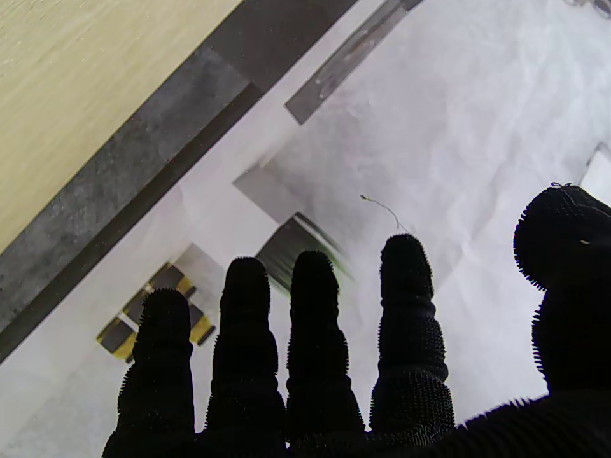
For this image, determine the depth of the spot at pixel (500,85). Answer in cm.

49.2

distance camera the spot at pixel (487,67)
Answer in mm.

491

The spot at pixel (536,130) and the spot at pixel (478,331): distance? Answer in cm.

31.0

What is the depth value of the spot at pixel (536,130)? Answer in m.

0.494

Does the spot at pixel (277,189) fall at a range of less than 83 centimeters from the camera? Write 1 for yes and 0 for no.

1

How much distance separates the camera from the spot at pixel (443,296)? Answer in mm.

447

